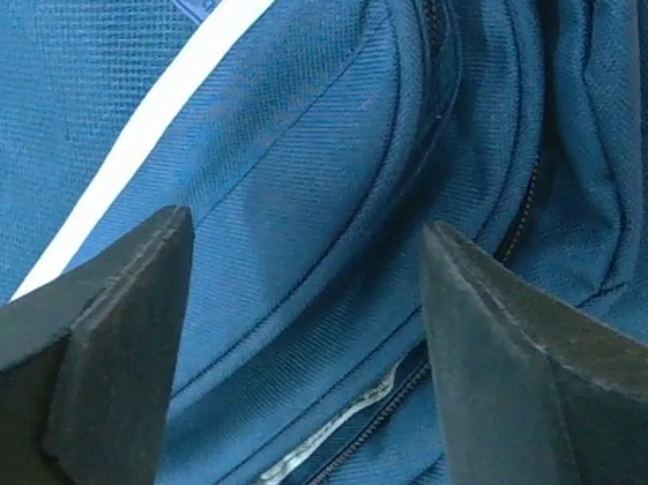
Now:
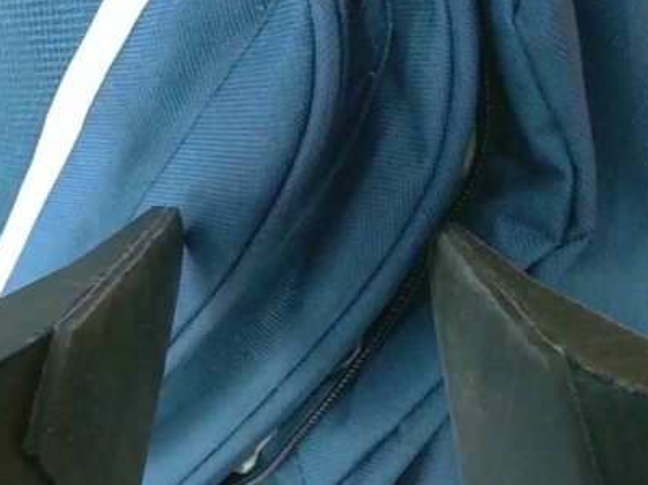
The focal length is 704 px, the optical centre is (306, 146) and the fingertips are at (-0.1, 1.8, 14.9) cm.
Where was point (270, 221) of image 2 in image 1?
[339, 245]
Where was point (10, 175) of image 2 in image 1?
[67, 186]
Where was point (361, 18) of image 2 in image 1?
[437, 66]
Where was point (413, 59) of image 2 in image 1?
[481, 106]
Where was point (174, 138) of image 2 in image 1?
[246, 163]
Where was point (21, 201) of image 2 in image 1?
[79, 211]
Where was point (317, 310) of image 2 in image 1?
[364, 333]
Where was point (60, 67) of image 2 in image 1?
[137, 87]
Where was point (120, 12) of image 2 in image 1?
[212, 43]
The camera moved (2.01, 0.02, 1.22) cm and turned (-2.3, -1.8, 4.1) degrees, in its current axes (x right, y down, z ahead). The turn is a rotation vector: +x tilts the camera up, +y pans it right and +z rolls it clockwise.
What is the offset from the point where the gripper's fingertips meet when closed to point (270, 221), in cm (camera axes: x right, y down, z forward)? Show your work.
Same point in image 1: (339, 245)
Lens distortion: small
Corrected for the turn = (339, 245) rotated by (2.3, 1.8, -4.1) degrees = (367, 213)
Shift in x = 367 - 270 = 97 px
Pixels from centre = 367 - 306 = 61 px
Depth = (focal length · move right - pixels from centre · move ahead) / shift = (704 · 2.01 - 61 · 1.22) / 97 = (1415.04 - 74.42) / 97 = 1340.62 / 97 = 13.8 cm
Right of the camera = (x - centre x) · depth / focal length = (270 - 306) · 13.8 / 704 = -0.7 cm
Down from the camera = (y - centre y) · depth / focal length = (221 - 146) · 13.8 / 704 = 1.5 cm
From the fingertips = (right, down, depth) - fingertips = (-0.7, 1.5, 13.8) - (-0.1, 1.8, 14.9) = (-0.6, -0.3, -1.1) cm
Between the fingers? maybe
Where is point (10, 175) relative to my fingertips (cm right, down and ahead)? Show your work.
Same point in image 1: (67, 186)
Lens distortion: small
Corrected for the turn = (67, 186) rotated by (2.3, 1.8, -4.1) degrees = (94, 173)
Shift in x = 94 - 10 = 84 px
Pixels from centre = 94 - 306 = -212 px
Depth = (focal length · move right - pixels from centre · move ahead) / shift = (704 · 2.01 - (-212) · 1.22) / 84 = (1415.04 - (-258.64)) / 84 = 1673.68 / 84 = 19.9 cm
Right of the camera = (x - centre x) · depth / focal length = (10 - 306) · 19.9 / 704 = -8.4 cm
Down from the camera = (y - centre y) · depth / focal length = (175 - 146) · 19.9 / 704 = 0.8 cm
From the fingertips = (right, down, depth) - fingertips = (-8.4, 0.8, 19.9) - (-0.1, 1.8, 14.9) = (-8.3, -1.0, 5.0) cm
Between the fingers? no
